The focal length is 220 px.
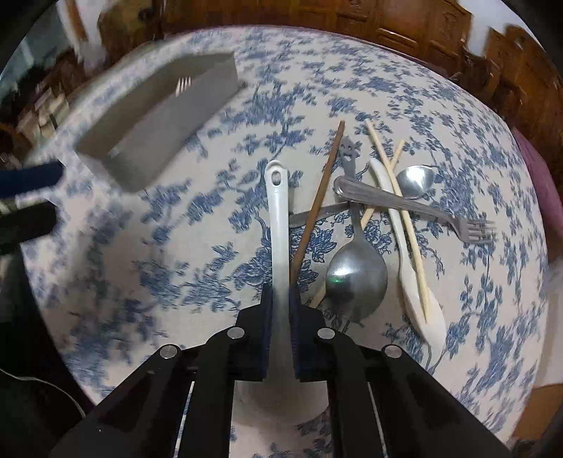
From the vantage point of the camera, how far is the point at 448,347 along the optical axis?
11.2cm

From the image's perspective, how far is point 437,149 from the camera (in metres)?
0.19

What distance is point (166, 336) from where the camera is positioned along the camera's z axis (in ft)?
0.41

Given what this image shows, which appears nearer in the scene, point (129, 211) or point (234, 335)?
point (234, 335)

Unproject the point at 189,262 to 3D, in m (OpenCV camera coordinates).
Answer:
(-0.065, 0.018, 0.146)

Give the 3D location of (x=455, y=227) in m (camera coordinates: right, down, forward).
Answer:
(0.153, -0.009, 0.144)

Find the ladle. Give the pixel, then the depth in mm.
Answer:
[278,218], 141 mm

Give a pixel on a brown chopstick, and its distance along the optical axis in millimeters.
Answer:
(318, 208), 158 millimeters

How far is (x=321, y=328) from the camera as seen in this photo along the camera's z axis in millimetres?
83

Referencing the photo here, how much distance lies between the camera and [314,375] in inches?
2.60

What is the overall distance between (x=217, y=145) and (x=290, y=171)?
8.0 cm

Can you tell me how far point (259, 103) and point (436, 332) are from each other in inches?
10.99

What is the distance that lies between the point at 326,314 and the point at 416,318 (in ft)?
0.20

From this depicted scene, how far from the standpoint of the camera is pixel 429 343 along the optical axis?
0.11 metres

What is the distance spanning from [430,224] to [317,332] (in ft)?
0.46

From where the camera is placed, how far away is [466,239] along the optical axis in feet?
0.48

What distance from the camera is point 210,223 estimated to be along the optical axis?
15.8cm

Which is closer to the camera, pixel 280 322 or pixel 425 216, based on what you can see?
pixel 280 322

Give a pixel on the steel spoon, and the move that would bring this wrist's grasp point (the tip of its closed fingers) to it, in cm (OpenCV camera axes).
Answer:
[357, 278], offset (4.7, -1.1, 0.0)

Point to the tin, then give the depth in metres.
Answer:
(165, 119), 0.157 metres
